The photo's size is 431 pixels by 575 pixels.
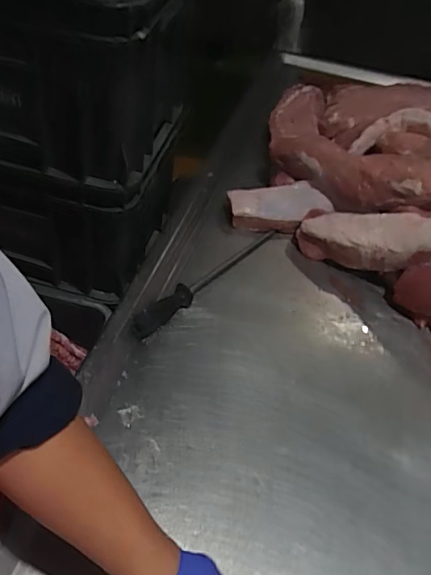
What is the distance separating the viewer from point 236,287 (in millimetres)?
877

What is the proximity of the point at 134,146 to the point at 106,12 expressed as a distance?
0.666 ft

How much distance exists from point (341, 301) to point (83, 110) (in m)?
0.54

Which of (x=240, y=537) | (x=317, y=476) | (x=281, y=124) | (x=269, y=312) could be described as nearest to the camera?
(x=240, y=537)

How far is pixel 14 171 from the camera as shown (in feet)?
2.42

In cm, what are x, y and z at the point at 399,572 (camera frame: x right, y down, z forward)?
(21.6, 34.1, 58.3)

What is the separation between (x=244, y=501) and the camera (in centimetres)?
61.6

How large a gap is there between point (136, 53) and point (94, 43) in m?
0.05

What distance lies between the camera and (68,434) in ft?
1.26

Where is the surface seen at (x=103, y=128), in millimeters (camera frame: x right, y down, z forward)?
(-160, -220, 699)

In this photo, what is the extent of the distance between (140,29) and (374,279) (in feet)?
1.95

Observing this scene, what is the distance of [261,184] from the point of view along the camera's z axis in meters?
1.10

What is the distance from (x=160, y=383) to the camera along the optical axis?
0.72m

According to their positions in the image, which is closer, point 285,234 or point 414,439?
point 414,439

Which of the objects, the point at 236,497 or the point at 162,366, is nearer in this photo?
the point at 236,497

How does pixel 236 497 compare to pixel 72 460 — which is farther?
pixel 236 497

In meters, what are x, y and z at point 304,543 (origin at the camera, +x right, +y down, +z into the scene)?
(0.107, 0.313, 0.588)

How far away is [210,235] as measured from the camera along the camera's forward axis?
0.95 metres

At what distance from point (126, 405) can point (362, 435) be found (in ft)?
1.13

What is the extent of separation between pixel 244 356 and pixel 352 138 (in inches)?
28.41

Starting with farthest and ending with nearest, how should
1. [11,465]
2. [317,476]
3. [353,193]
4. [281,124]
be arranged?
[281,124]
[353,193]
[317,476]
[11,465]

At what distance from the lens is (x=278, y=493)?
630 millimetres

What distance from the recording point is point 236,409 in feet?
2.33
